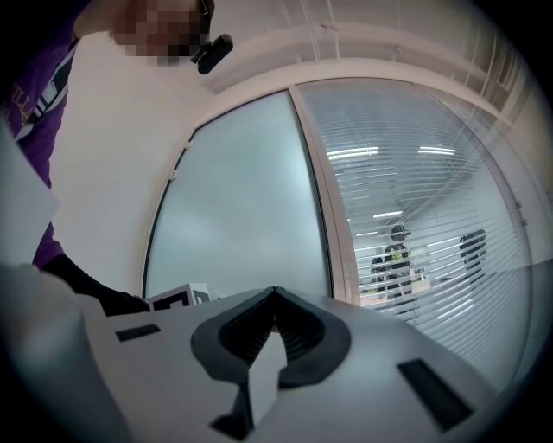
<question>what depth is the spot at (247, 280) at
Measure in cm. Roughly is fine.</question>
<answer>The depth is 36 cm.</answer>
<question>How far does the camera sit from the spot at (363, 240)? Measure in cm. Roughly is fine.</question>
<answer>30 cm, roughly.</answer>
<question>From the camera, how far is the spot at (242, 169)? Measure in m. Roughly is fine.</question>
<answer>About 0.53 m.</answer>
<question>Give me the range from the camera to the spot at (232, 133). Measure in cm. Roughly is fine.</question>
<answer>69 cm from the camera.</answer>
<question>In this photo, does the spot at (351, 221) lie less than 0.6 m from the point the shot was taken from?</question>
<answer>Yes.</answer>
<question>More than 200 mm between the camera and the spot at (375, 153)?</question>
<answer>Yes.</answer>
